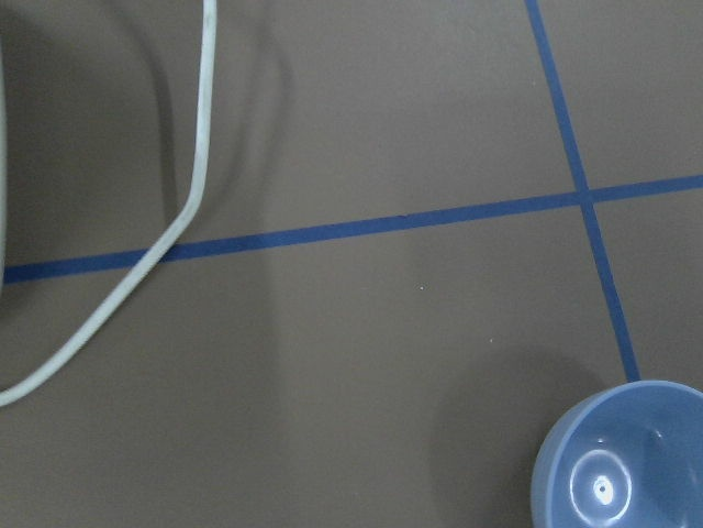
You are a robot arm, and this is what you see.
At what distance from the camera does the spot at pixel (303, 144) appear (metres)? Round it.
approx. 0.37 m

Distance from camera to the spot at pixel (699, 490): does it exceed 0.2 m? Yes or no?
yes

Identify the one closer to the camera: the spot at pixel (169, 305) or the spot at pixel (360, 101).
the spot at pixel (169, 305)

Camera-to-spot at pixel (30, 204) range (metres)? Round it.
approx. 0.33 m

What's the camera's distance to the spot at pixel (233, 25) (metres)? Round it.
approx. 0.38 m

